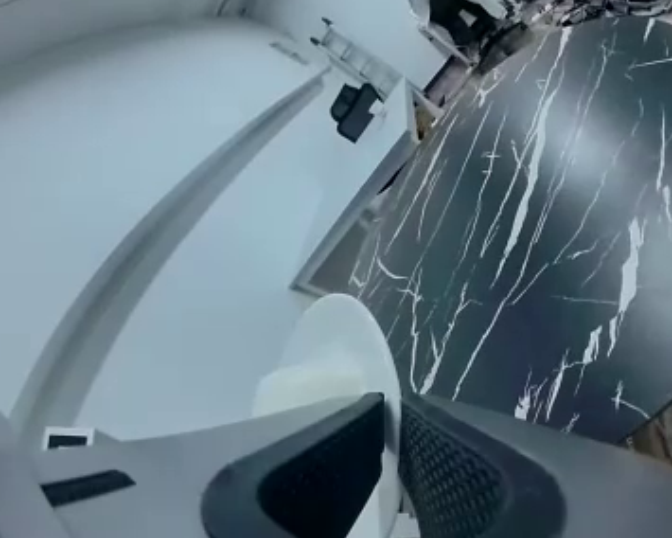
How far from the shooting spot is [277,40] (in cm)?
341.9

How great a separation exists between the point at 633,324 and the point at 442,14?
9.475 feet

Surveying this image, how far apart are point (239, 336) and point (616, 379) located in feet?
4.26

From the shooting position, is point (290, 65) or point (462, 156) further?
point (290, 65)

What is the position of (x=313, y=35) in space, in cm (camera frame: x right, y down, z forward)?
(-49.7, -352.6, 363.5)

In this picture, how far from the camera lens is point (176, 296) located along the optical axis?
1224 millimetres

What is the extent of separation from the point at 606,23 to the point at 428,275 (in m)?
0.50

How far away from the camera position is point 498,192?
0.34 m

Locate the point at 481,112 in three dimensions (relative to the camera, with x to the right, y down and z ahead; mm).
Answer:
(285, -318, 478)

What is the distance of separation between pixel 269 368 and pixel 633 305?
4.181 ft

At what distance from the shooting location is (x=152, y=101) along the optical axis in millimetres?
1586

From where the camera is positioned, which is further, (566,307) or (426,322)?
(426,322)

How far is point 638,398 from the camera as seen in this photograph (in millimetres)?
114

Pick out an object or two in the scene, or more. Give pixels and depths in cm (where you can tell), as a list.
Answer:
- plate [339, 374]
- table [583, 233]: 19.8 cm

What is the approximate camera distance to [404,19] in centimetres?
313.5

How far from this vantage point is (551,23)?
142.5 cm

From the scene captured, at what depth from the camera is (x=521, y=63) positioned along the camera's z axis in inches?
16.02
